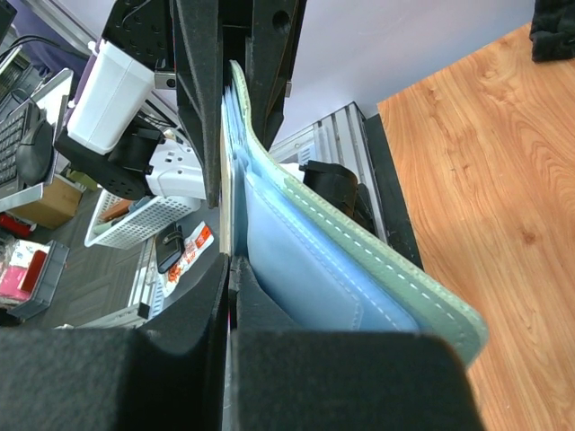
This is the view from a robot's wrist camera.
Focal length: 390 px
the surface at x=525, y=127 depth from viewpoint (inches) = 21
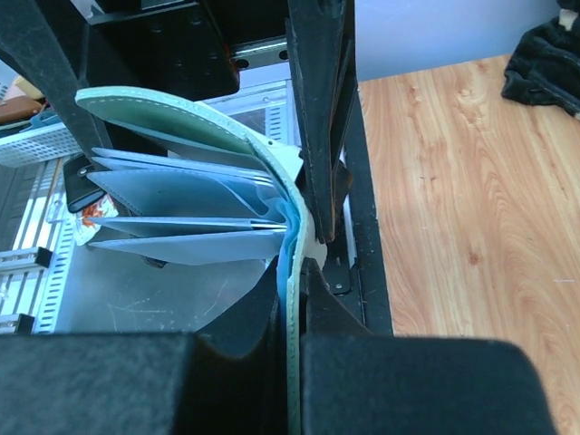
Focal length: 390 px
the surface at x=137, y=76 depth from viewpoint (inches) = 6
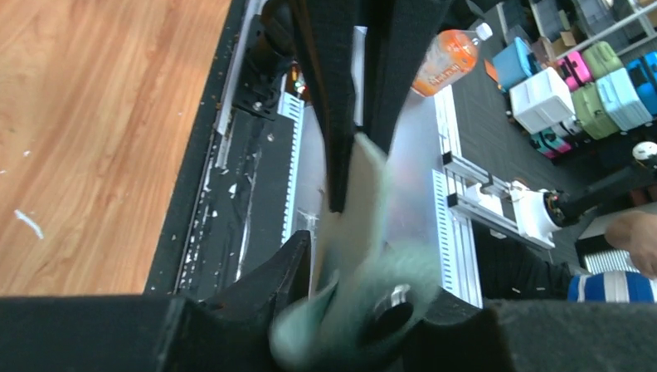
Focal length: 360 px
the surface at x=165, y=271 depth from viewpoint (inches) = 16
